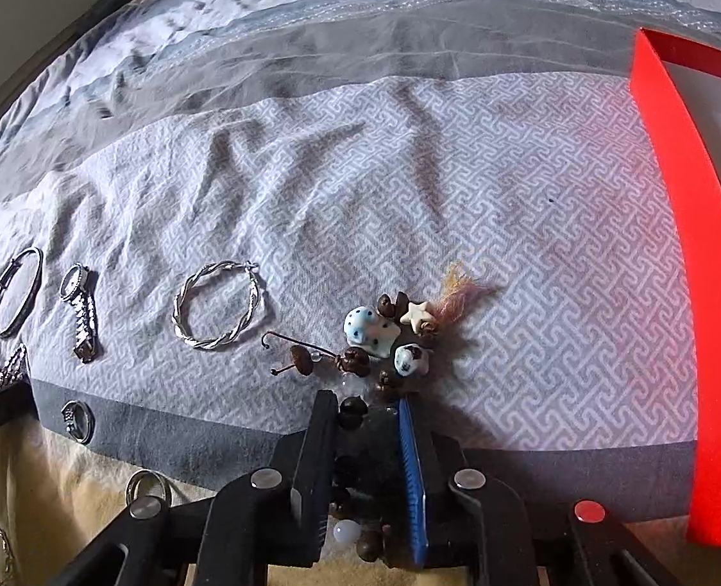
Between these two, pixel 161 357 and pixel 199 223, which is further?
pixel 199 223

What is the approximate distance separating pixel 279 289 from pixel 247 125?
11.7 centimetres

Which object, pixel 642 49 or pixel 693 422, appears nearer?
pixel 693 422

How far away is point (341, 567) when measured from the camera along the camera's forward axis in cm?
9.2

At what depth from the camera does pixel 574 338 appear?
109mm

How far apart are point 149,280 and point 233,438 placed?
9.1cm

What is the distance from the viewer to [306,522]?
0.219 ft

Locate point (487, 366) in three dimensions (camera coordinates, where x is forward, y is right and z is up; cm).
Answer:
(11.3, 3.8, -2.2)

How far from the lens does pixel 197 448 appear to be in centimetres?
12.0

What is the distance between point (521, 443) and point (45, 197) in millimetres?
373

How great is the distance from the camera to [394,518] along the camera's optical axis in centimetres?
9.7

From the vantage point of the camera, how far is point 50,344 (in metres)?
0.163

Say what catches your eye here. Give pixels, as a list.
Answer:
- beaded bracelet [378,341]

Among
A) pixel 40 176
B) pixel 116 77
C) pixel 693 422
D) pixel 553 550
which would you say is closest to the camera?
pixel 553 550

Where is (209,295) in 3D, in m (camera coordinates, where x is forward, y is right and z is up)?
(0.152, -0.061, -0.001)

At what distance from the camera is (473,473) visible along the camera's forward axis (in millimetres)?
76

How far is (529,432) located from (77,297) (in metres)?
0.219

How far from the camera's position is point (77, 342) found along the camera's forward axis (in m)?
0.158
